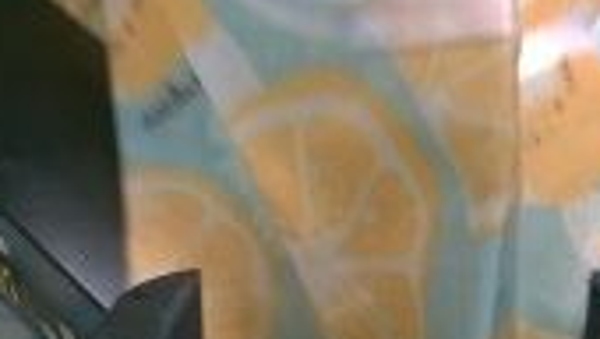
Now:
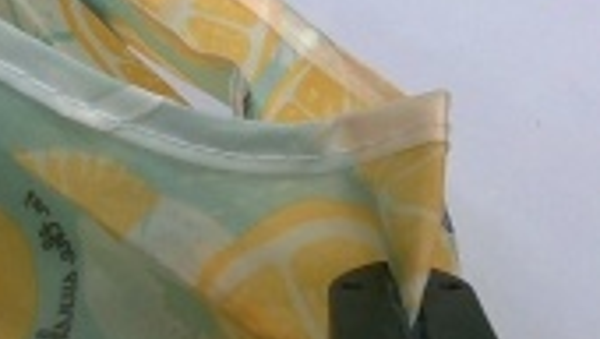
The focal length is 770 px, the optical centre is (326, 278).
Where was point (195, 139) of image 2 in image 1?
moved
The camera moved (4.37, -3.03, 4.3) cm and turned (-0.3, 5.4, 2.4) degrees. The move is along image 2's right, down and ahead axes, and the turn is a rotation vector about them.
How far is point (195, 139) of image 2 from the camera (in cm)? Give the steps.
Same point in image 1: it moved, so can't triangulate
Depth by eye ≈ 12.6 cm
